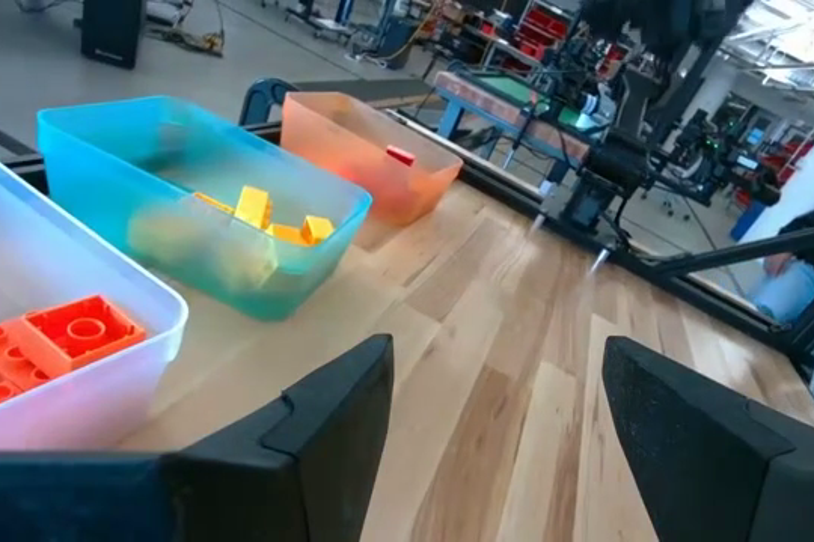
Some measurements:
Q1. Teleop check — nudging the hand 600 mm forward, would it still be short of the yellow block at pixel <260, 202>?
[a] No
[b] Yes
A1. a

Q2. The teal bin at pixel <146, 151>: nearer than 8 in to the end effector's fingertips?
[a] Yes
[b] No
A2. b

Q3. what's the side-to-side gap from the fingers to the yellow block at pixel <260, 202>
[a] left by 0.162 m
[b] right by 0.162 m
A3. a

